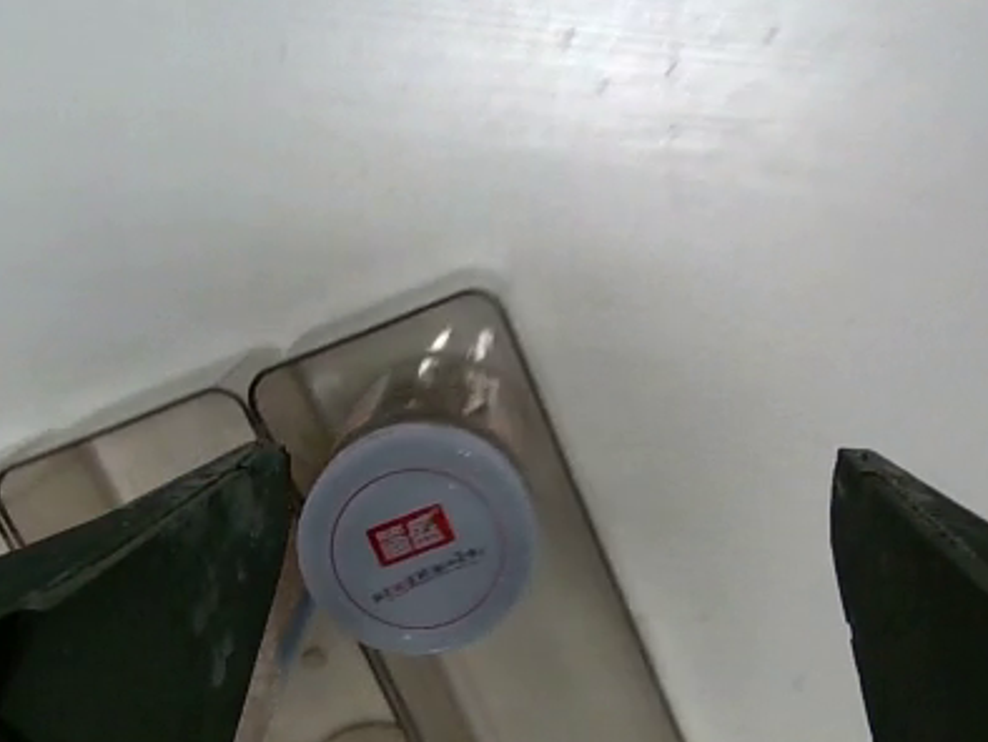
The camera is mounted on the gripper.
### open gripper how much for the white lid at (417, 522), in inches? Number only.
2.4

### For this image, determine the depth of the white lid at (417, 522). Give it in inches. Number only.
9.9

